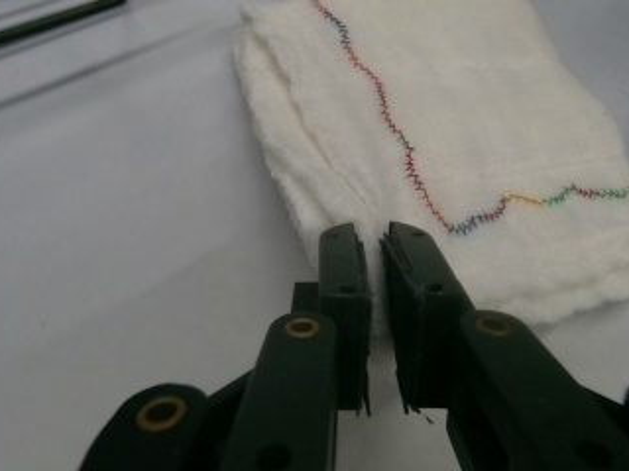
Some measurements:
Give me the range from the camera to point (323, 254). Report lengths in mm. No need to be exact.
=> That's 89 millimetres.
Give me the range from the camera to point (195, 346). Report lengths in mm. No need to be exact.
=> That's 120 millimetres.
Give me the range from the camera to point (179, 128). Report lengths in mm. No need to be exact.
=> That's 152 millimetres.
